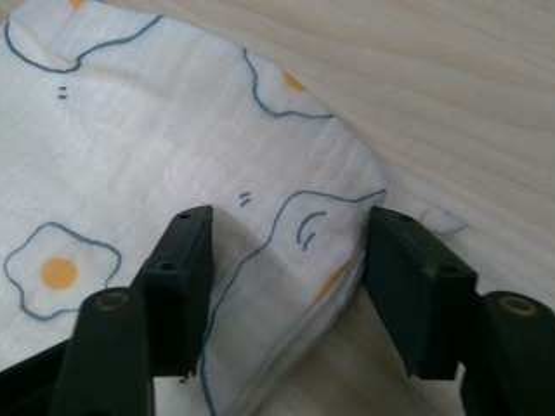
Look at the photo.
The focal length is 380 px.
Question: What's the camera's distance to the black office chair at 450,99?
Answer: This photo doesn't show any black office chair.

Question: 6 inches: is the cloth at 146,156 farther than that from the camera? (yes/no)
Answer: no

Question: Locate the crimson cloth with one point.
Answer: I can't spot any crimson cloth.

